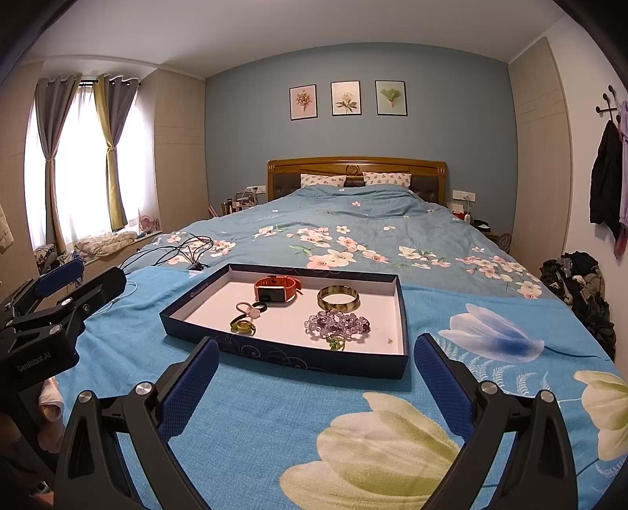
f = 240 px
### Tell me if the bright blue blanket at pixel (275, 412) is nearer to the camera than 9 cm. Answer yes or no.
No.

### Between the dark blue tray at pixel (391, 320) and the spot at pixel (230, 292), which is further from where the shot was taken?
The spot at pixel (230, 292).

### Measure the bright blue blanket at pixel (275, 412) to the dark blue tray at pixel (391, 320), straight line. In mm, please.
189 mm.

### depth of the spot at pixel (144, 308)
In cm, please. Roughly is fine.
32 cm.

